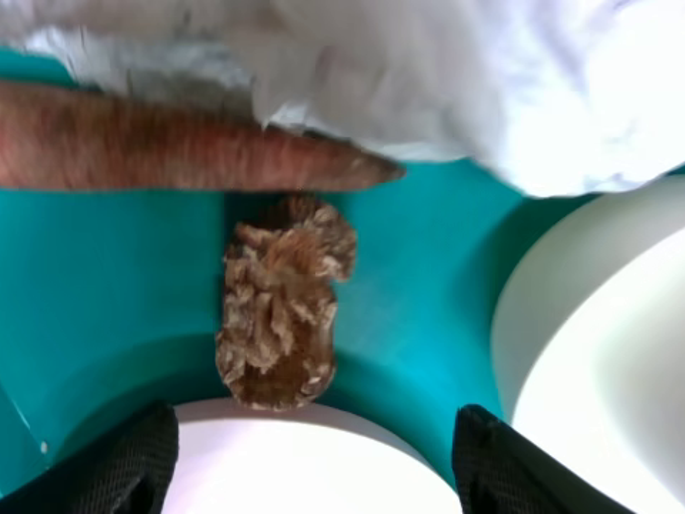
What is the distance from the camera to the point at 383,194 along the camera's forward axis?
0.145m

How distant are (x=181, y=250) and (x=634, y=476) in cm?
14.2

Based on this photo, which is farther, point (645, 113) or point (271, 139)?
point (271, 139)

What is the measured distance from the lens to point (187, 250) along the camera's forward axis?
0.149m

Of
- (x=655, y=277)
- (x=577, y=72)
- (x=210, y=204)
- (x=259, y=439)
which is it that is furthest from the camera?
(x=259, y=439)

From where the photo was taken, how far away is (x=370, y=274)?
0.157 metres

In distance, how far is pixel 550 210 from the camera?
151mm

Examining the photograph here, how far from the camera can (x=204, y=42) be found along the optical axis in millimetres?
99

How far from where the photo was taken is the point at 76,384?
17.0 cm

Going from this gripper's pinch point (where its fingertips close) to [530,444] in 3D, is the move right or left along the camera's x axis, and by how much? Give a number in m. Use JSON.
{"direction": "right", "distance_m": 0.036}

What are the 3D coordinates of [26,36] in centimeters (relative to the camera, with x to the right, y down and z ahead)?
(-7.5, -5.3, 10.5)

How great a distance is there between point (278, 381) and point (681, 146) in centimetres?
11.8

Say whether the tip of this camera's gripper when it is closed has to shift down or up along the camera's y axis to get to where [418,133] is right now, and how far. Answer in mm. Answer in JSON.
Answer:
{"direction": "up", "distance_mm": 60}

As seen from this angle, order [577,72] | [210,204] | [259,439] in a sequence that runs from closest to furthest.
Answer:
1. [577,72]
2. [210,204]
3. [259,439]

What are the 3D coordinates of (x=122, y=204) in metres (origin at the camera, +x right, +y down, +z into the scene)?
(-0.069, -0.016, 0.141)

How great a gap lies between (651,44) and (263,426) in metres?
0.148

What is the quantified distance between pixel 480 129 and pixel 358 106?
0.025 meters

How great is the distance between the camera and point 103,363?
0.166m

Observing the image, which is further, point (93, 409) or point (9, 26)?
point (93, 409)

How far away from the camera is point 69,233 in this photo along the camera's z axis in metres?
0.143

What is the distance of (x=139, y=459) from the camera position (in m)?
0.074

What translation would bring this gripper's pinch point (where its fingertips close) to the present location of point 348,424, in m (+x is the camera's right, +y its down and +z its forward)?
(0.008, 0.028, 0.076)

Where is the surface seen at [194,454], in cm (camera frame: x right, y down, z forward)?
(-5.4, 7.2, 16.6)

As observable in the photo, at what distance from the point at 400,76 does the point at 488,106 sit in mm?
19

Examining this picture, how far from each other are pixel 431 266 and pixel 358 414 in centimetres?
6.9

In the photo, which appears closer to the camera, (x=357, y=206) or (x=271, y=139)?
(x=271, y=139)

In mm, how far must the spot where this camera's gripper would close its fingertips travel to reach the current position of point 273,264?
48
